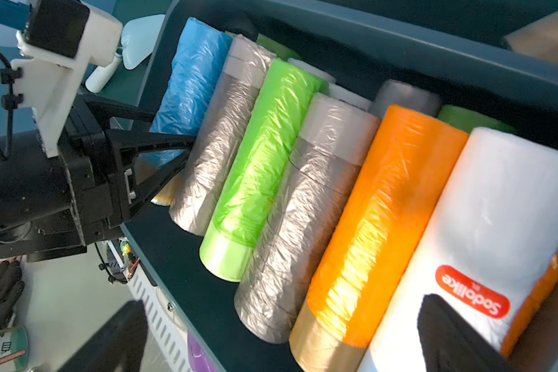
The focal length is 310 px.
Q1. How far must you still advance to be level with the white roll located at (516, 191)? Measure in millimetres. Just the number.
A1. 44

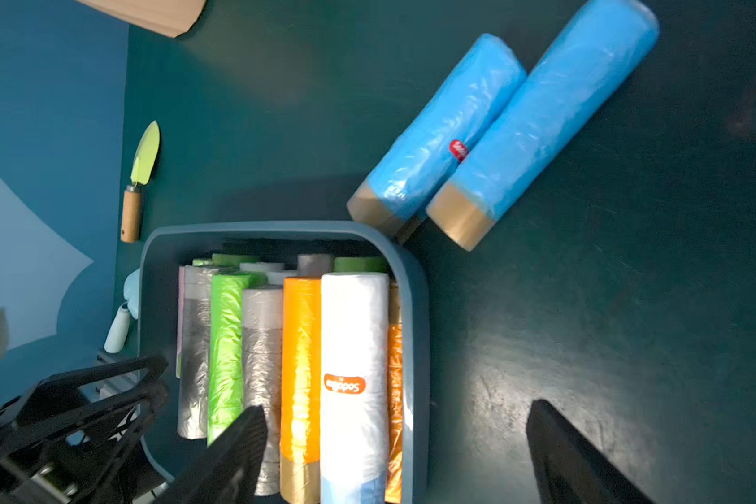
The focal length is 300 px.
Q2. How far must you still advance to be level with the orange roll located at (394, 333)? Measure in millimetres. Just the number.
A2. 97

